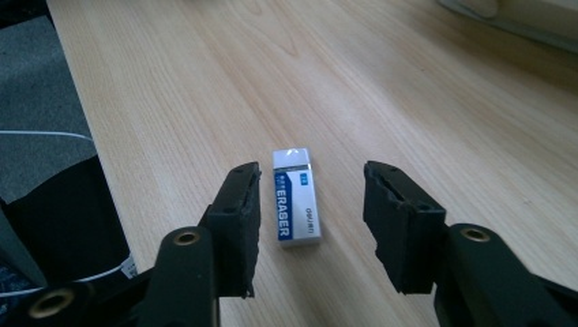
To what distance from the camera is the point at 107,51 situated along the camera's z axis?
0.635 feet

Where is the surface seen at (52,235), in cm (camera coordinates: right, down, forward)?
(-17.9, 5.4, 22.3)

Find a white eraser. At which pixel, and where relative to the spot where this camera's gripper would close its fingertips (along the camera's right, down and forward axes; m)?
[295,196], offset (-0.006, 0.008, 0.012)

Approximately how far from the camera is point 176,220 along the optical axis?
5.34 inches

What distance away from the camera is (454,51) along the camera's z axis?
172mm

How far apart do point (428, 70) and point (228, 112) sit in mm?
115

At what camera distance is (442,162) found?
0.459ft

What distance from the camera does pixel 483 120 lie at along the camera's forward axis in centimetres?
14.9

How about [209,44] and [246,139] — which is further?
[209,44]

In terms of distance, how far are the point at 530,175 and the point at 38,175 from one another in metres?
1.14

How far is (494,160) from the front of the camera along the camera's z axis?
13.9cm

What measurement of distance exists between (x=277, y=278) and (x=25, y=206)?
0.835 ft

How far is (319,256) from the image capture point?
0.12 meters

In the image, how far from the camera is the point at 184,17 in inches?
8.03

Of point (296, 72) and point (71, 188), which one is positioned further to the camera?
point (71, 188)

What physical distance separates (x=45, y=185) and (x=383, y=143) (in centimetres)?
29.1

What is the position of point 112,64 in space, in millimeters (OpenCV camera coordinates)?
(-112, -63, 187)

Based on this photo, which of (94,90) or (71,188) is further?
(71,188)

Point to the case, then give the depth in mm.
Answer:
(524,17), 159 mm
